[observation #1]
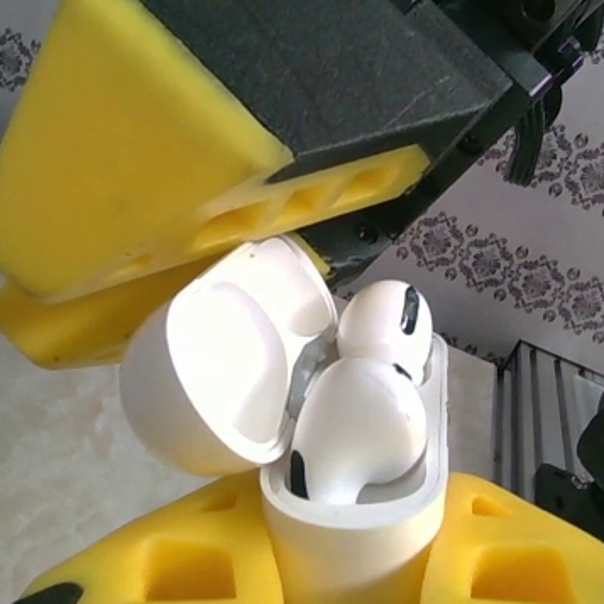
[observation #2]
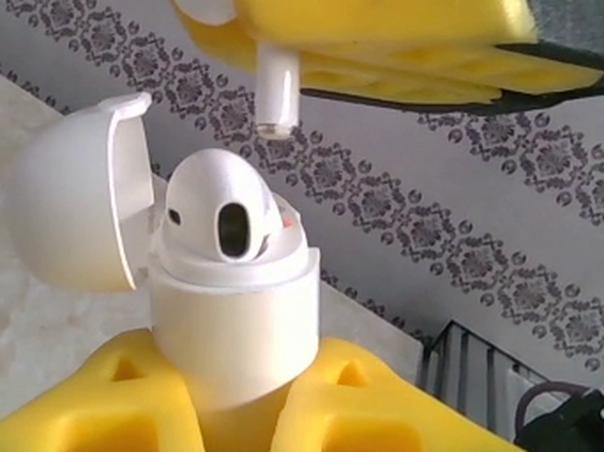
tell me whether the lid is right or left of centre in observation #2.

Left

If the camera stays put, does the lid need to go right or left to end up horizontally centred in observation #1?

Right

